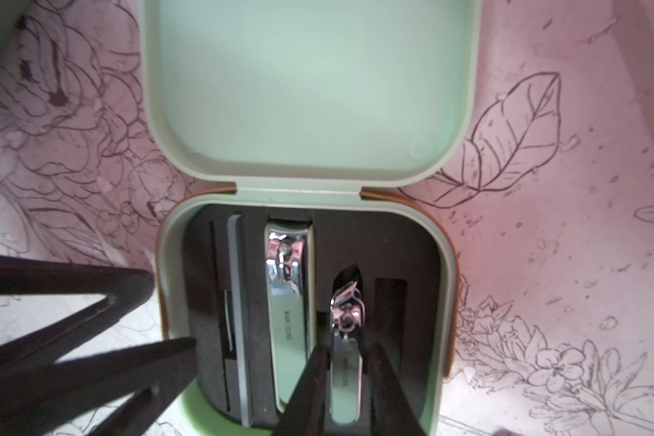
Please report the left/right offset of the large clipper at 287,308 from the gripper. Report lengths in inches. left: 0.9 inches
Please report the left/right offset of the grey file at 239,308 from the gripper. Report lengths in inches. left: 1.7 inches
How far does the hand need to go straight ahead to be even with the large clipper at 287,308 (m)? roughly 0.010 metres
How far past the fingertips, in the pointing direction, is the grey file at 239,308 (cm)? roughly 1.1 centimetres
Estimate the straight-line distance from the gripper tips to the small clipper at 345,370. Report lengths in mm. roughly 12 millimetres
